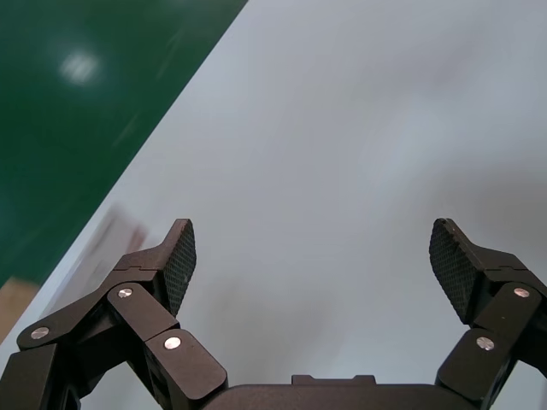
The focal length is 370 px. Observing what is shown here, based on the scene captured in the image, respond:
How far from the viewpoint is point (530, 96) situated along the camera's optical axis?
531 millimetres

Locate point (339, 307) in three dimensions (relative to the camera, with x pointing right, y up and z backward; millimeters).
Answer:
(79, -121, -438)

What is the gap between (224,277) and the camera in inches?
17.40

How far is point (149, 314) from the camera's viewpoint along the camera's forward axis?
9.7 cm

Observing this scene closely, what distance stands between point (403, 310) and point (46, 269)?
42.7 centimetres

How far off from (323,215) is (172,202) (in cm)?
19.0

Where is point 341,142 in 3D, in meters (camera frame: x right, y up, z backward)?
(0.092, 0.085, -0.502)

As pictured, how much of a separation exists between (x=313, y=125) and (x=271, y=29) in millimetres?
174

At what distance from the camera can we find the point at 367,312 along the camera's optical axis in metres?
0.438

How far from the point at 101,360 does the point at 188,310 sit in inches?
13.32

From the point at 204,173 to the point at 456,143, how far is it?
0.343 m

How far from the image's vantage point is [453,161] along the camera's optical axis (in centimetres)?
49.4

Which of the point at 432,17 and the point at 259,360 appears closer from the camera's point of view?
the point at 259,360

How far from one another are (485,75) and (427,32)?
0.108m

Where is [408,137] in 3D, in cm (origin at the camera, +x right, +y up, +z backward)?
(18.4, 9.2, -50.4)

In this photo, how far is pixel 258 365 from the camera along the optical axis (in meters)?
0.412

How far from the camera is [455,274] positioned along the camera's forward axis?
0.439ft

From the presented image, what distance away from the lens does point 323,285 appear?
444 mm

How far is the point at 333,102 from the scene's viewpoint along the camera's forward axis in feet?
1.713
